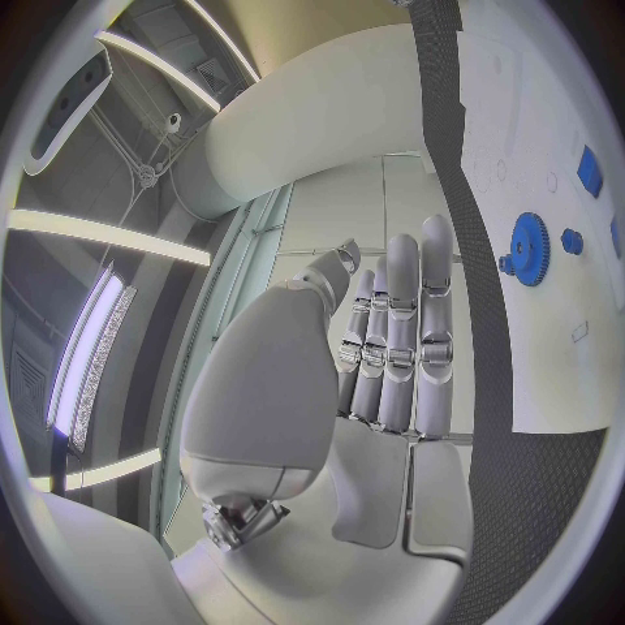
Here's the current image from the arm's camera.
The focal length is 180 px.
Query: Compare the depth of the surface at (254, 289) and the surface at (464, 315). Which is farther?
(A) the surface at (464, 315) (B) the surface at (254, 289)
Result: B
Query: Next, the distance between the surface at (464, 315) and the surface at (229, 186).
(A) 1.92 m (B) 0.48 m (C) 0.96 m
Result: A
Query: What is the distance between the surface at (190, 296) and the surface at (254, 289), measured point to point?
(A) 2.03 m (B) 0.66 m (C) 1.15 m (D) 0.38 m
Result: B
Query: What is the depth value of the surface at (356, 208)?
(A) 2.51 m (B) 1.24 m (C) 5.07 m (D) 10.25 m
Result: B
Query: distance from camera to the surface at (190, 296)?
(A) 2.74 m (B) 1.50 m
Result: B
